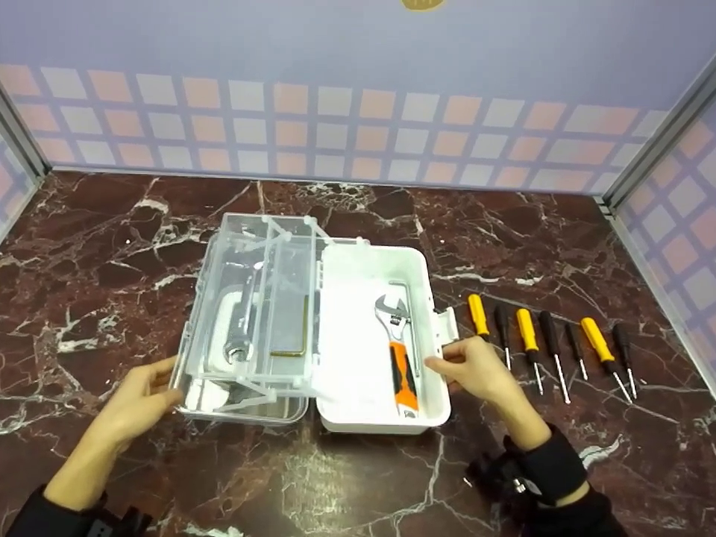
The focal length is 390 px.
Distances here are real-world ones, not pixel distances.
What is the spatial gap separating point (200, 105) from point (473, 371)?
63.2 cm

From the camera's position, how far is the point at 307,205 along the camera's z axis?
0.753 metres

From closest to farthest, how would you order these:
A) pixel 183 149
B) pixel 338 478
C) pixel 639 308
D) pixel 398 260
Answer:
pixel 338 478
pixel 398 260
pixel 639 308
pixel 183 149

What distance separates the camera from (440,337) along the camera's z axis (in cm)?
52.7

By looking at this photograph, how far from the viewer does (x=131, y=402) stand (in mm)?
357

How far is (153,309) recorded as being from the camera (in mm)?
571

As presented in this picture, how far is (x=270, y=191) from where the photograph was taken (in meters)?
0.764

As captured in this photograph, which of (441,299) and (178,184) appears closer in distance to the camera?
(441,299)

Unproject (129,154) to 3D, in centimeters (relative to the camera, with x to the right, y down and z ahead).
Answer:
(-45.6, -22.8, 75.6)

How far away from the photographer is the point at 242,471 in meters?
0.453

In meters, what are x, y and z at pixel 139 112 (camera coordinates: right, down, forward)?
(-0.398, -0.284, 0.694)

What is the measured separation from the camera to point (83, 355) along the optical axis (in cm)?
51.3

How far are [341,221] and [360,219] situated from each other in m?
0.037

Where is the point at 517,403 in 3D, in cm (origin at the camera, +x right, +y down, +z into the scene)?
(17.0, 14.4, 42.8)

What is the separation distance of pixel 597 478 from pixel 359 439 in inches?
11.92

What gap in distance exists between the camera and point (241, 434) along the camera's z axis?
47.8 centimetres

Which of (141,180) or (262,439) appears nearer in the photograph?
(262,439)

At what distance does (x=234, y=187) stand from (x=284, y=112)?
0.558 feet

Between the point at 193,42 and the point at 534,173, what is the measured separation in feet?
2.285

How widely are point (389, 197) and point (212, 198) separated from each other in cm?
34.3

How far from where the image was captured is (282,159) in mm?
794

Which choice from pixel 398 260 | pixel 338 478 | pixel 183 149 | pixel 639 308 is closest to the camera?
pixel 338 478
